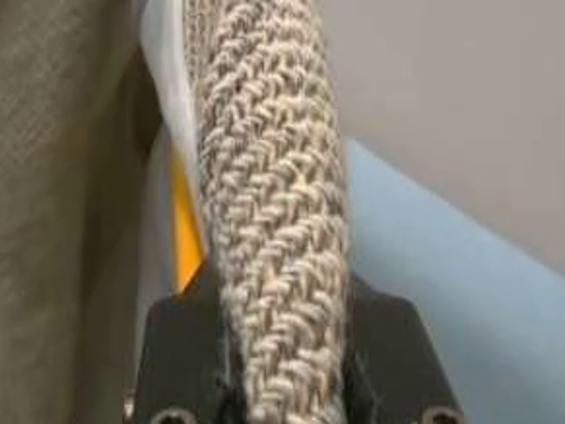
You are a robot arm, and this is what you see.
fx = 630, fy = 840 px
Estimate how far from the lens the surface at [503, 135] is. Reply in plain English. -> Roughly 68.4 cm from the viewpoint.
How much distance separates the camera from the surface at [540, 275]? Reply in plain English. -> The camera is 62.4 cm from the surface at [540, 275].
Camera-to-surface at [540, 209] range? Reply in plain English. -> 67.5 cm from the camera.
Compute the depth of the surface at [455, 358] in camera coordinates. Reply in plain English. -> Its depth is about 59.3 cm.
